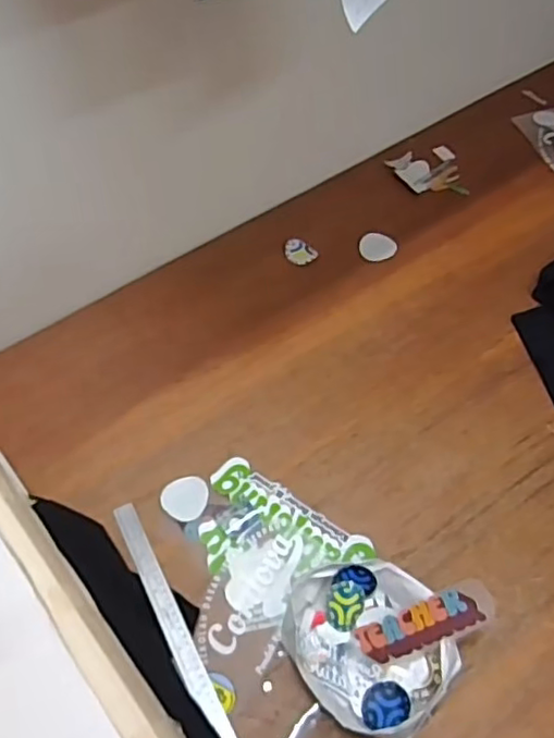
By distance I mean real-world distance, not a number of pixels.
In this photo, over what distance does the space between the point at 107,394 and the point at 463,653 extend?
1.956 ft

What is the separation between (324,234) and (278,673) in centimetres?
70.3

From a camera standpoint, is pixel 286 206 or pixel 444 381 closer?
pixel 444 381

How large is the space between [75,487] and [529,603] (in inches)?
23.33

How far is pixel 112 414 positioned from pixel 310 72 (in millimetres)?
628

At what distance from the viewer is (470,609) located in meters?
0.725

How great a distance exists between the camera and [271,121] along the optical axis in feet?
3.670

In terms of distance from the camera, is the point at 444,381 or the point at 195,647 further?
the point at 444,381

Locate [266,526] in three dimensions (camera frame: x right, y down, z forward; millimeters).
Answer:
(-13, 200, 847)

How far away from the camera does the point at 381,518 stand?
856 mm

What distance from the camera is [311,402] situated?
0.958m

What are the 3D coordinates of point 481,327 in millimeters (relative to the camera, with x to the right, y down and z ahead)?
(320, -65, 1023)

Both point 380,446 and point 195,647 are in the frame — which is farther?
point 380,446

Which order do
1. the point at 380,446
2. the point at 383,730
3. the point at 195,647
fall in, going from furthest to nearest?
the point at 380,446
the point at 195,647
the point at 383,730

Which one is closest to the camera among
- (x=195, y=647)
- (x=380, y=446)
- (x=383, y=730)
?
(x=383, y=730)

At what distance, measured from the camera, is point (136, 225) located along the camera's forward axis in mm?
1113

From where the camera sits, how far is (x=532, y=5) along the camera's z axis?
4.401ft

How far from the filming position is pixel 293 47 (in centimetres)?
106.4

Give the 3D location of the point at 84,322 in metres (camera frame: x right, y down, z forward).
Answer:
(-0.304, -0.072, 1.094)

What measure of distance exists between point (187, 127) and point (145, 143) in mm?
71

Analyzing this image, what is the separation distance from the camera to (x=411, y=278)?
3.591 feet

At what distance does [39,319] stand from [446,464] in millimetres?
663

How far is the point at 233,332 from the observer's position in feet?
3.417
